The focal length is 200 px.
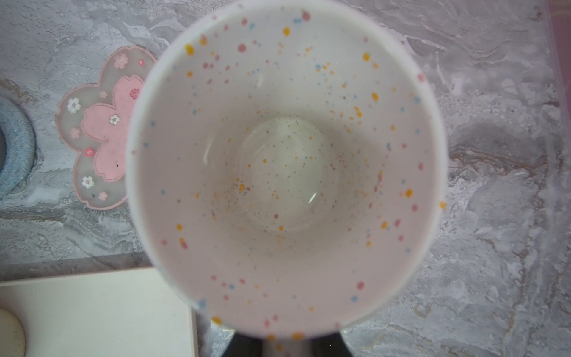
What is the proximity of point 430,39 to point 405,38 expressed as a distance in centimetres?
2.4

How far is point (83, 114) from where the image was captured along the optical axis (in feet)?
0.663

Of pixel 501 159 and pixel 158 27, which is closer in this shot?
pixel 501 159

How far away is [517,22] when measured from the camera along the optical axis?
0.190 meters

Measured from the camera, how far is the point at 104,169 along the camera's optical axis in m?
0.198

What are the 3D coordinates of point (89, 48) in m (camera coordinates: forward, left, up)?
(0.208, 0.205, 0.121)

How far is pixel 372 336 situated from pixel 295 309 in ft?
0.552

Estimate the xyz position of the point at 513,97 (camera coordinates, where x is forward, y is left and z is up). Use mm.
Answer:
(186, -211, 67)

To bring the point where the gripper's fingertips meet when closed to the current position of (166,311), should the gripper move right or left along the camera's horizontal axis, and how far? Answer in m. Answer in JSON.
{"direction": "left", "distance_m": 0.111}

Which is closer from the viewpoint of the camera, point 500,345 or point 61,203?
point 500,345

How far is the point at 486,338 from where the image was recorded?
176mm

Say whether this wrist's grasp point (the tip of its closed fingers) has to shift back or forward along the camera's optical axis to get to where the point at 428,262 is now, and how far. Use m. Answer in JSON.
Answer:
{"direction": "forward", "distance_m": 0.087}

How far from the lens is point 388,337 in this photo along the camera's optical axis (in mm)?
179

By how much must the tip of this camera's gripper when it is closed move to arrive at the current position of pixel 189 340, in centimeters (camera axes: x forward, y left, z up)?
(8.9, 8.8, -9.2)

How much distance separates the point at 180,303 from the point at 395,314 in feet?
0.644

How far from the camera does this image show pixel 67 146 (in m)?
0.203

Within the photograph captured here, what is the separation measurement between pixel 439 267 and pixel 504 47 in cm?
20.3

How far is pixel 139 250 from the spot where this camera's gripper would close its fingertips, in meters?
0.174

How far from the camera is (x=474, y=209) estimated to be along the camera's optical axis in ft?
0.598

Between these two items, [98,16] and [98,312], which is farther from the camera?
[98,16]

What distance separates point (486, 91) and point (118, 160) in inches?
14.08

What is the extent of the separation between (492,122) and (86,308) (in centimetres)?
41.3

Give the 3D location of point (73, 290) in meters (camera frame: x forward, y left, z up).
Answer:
(0.190, 0.203, -0.103)

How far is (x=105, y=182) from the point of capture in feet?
0.648

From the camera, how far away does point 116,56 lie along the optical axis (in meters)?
0.204
